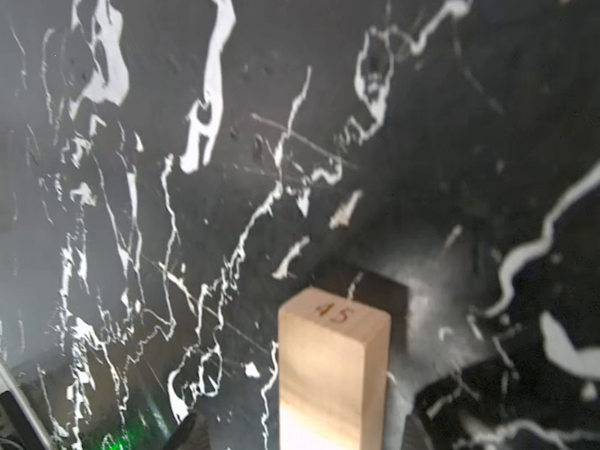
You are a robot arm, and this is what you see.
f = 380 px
(1) To aim the TCP right at the single tan block, is that up or down in the image? Format: JSON
Solution: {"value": "up"}
